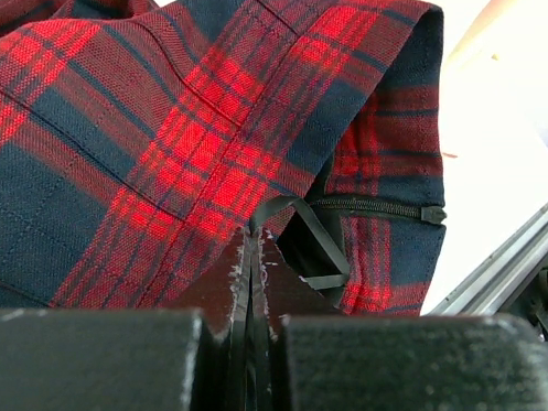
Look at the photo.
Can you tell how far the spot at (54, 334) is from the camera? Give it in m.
I'd estimate 0.034 m.
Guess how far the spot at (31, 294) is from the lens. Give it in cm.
Roughly 14.7 cm from the viewpoint.
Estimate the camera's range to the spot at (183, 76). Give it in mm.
That's 184 mm.
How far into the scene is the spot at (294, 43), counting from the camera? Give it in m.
About 0.186 m from the camera.
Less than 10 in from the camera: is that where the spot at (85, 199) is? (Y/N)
Y
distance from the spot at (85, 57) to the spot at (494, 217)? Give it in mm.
approx 472 mm
